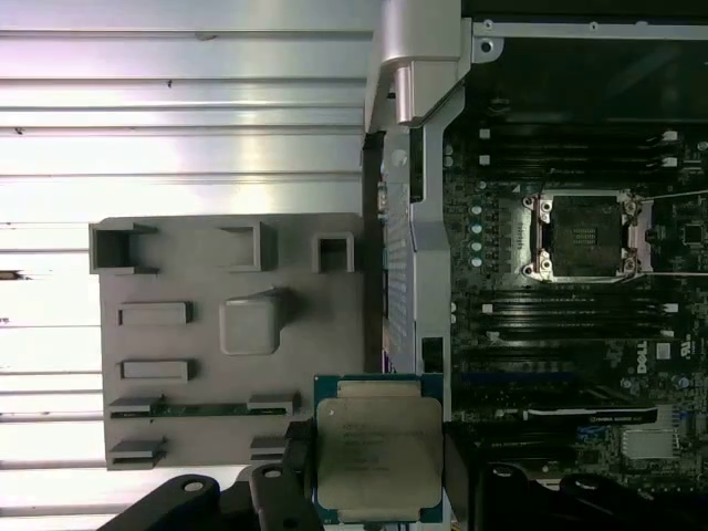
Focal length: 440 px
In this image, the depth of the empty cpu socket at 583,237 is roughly 13.9 in.
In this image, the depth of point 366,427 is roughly 5.7 in.
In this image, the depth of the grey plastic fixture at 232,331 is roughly 8.8 in.
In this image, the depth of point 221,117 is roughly 14.4 in.
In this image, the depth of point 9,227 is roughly 14.2 in.
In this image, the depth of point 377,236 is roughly 13.8 in.
